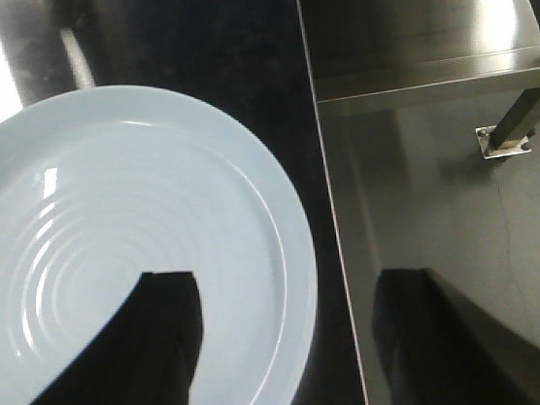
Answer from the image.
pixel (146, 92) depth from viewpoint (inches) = 9.0
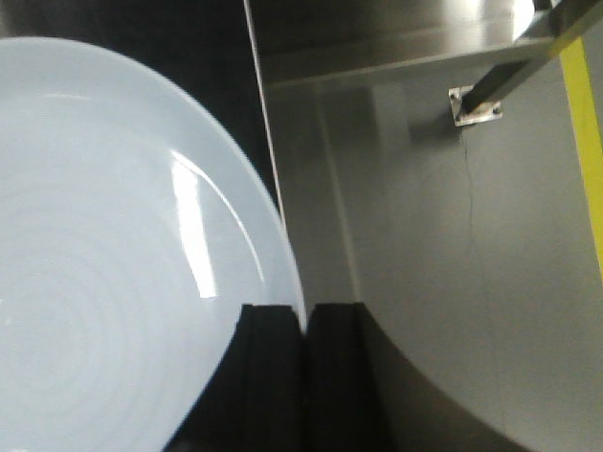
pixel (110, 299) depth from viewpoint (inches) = 6.6
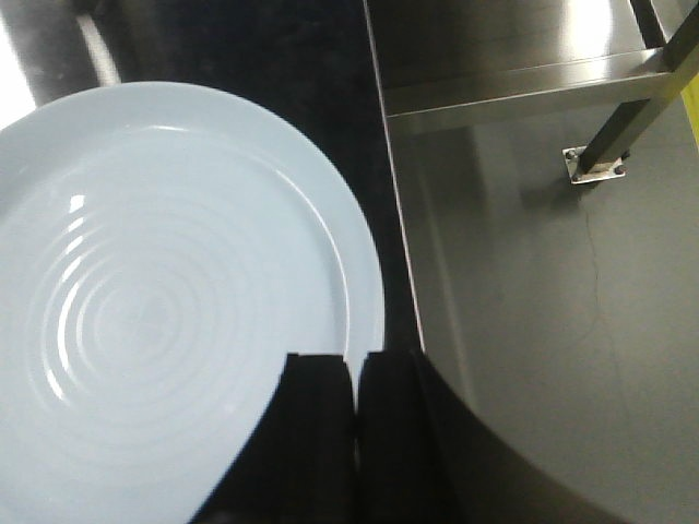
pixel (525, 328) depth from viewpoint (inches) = 39.7
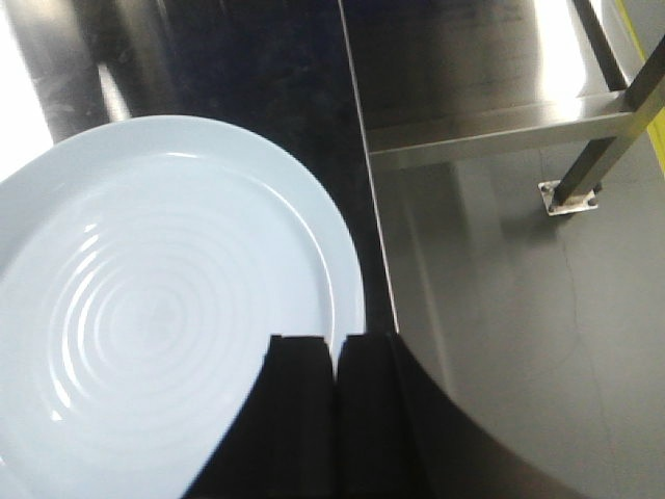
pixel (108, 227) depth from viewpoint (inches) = 9.5
